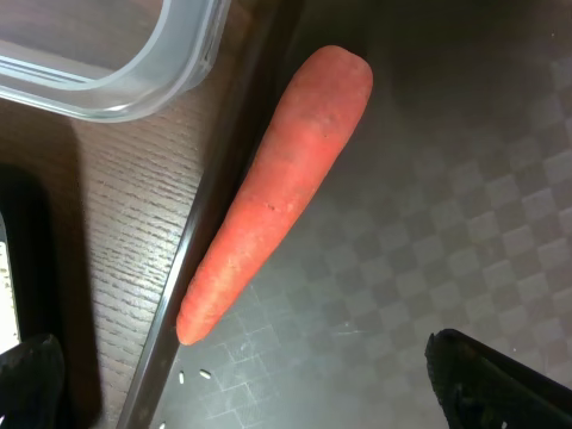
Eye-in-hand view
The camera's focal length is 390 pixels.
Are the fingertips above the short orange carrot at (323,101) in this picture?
no
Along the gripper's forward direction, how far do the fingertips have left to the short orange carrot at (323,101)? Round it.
7 centimeters
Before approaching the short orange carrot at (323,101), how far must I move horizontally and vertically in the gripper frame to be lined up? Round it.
right: 3 centimeters and up: 5 centimeters
